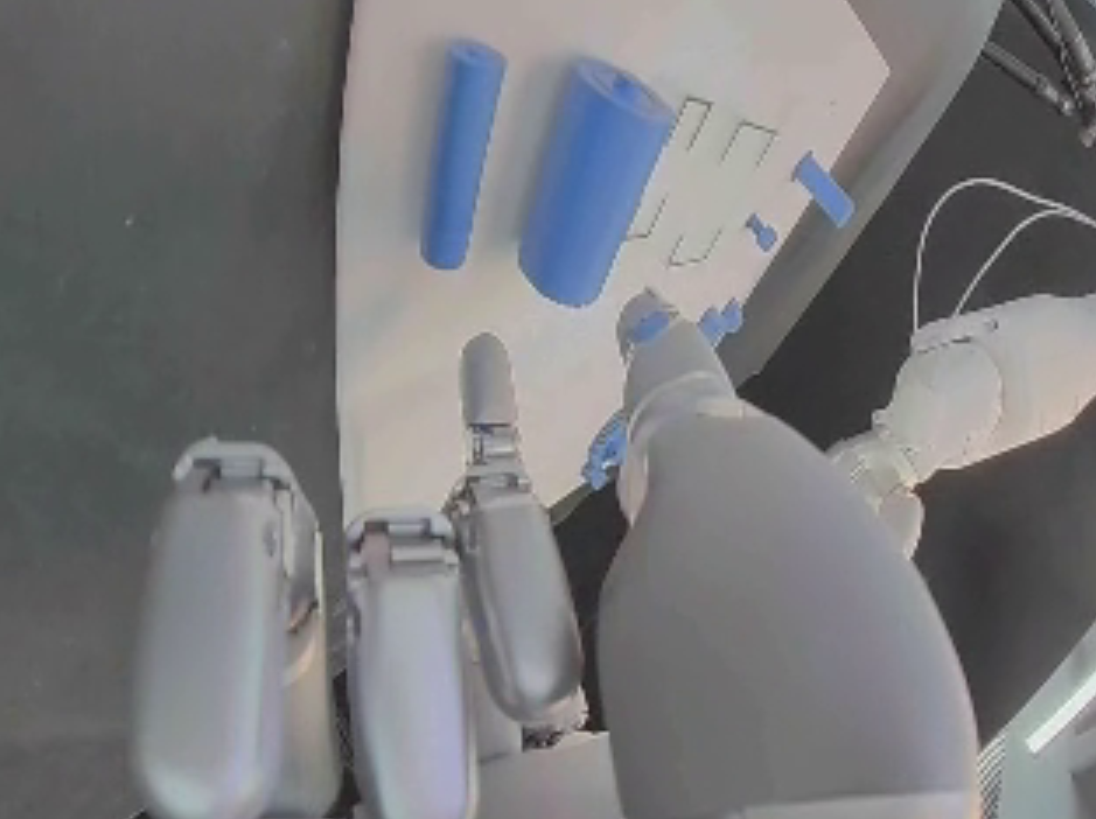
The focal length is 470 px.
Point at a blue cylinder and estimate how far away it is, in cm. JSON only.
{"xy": [604, 148], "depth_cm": 11.9}
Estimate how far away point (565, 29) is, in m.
0.112
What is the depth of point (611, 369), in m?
0.317
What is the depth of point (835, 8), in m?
0.184
